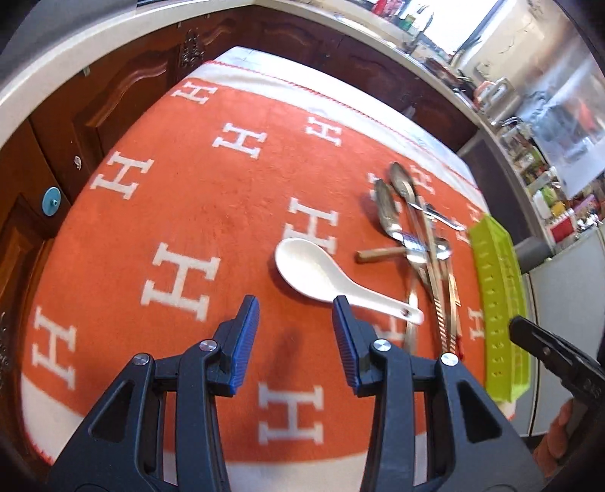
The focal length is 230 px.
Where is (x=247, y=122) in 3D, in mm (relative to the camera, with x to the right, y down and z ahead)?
(-54, -129, 233)

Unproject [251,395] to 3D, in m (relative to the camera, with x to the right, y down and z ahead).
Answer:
(-0.029, 0.100, 0.122)

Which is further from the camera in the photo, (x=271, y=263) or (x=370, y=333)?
(x=271, y=263)

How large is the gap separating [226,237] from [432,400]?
0.159 meters

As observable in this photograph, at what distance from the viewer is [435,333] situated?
0.650ft

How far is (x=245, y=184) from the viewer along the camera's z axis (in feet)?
0.636

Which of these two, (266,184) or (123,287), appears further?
(266,184)

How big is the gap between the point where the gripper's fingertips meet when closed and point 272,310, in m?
0.033

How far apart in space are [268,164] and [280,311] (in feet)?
0.443

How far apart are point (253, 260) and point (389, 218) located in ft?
0.469

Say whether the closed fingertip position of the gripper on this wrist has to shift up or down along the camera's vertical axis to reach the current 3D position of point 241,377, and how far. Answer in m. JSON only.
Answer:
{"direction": "down", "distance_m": 0.017}

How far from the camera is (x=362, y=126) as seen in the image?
0.326 metres

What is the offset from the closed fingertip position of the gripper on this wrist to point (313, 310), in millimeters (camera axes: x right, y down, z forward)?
(13, 18, 35)

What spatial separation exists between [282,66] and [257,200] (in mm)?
333

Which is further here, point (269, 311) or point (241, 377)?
point (269, 311)

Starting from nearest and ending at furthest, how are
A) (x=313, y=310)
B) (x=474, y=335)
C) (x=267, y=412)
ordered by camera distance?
(x=267, y=412) → (x=313, y=310) → (x=474, y=335)

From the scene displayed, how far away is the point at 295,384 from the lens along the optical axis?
5.32 inches

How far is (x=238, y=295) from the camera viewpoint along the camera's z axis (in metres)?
0.151

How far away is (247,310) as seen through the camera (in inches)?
4.11

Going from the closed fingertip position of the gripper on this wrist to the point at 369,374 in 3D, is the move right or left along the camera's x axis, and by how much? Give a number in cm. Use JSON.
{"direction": "right", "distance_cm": 2.6}

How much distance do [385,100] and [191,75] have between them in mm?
835

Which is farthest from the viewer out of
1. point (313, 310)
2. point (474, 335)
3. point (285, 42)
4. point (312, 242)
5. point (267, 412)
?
point (285, 42)

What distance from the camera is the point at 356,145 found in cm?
28.9

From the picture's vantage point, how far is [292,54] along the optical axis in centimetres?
67.2

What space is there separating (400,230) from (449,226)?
0.459 ft

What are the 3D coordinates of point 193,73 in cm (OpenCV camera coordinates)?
(-14.9, -23.8, 24.9)

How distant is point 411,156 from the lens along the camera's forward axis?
0.345 metres
